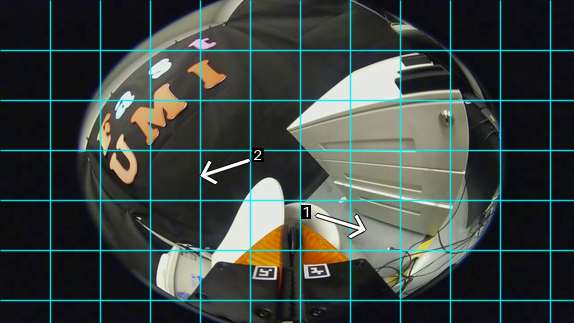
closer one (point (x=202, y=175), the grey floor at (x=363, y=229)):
the grey floor at (x=363, y=229)
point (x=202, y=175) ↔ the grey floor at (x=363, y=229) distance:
101.2 centimeters
